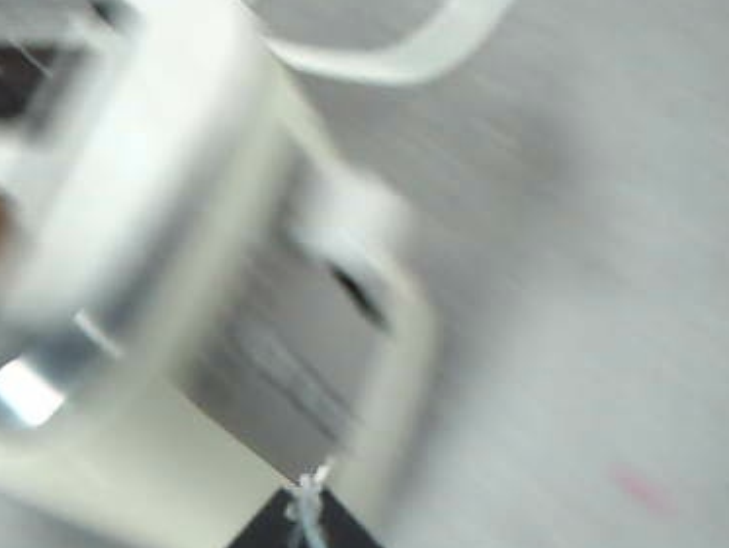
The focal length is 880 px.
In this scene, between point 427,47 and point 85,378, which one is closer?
point 85,378

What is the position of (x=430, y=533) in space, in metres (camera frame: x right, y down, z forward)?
(0.026, 0.100, 0.337)

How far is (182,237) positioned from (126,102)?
4.5 centimetres

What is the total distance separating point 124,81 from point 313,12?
28.5cm

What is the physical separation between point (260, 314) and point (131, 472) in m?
0.056

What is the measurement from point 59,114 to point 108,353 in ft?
0.249

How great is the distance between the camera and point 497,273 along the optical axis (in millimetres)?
384

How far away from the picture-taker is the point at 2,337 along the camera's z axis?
0.211 meters

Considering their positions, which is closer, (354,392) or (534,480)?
(354,392)

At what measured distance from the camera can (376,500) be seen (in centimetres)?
35.1

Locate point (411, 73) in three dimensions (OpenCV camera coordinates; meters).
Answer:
(0.024, -0.102, 0.459)

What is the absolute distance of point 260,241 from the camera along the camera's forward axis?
0.246m

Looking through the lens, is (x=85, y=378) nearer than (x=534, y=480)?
Yes

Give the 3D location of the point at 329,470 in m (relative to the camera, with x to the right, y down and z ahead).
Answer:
(-0.012, 0.066, 0.294)

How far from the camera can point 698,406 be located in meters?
0.328

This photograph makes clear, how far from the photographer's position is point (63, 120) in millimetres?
242

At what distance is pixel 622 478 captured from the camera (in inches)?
12.74

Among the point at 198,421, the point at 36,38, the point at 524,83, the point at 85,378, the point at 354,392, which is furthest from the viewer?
the point at 524,83

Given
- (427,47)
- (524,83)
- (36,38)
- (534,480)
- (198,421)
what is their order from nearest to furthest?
1. (198,421)
2. (36,38)
3. (534,480)
4. (524,83)
5. (427,47)

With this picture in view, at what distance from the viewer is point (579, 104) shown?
0.415 metres

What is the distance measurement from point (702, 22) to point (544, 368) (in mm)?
180

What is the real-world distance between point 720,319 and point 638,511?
0.265 ft

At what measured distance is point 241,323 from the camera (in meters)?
0.243
